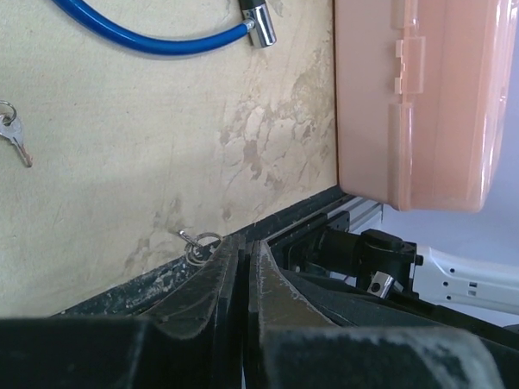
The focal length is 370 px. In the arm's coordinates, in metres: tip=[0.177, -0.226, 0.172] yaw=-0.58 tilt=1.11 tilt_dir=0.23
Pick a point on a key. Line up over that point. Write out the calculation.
Key: at (9, 129)
Spot straight below the gripper: (49, 199)
Error right in the picture ≈ -0.022 m
Error up in the picture ≈ 0.044 m
Picture right, in the arm's axes = (cos(yaw), sin(yaw)) = (cos(-0.58), sin(-0.58)) = (0.836, -0.548)
Picture up, in the arm's axes = (-sin(yaw), cos(yaw)) = (0.548, 0.836)
Move = error right × picture right + error up × picture up = -0.022 × (0.836, -0.548) + 0.044 × (0.548, 0.836) = (0.006, 0.049) m
Target = tip + move = (0.177, -0.226) + (0.006, 0.049) = (0.183, -0.177) m
Length of the move = √(0.006² + 0.049²) = 0.049 m
Lined up before the move (within 0.02 m)? 0.049 ≥ 0.02, so no
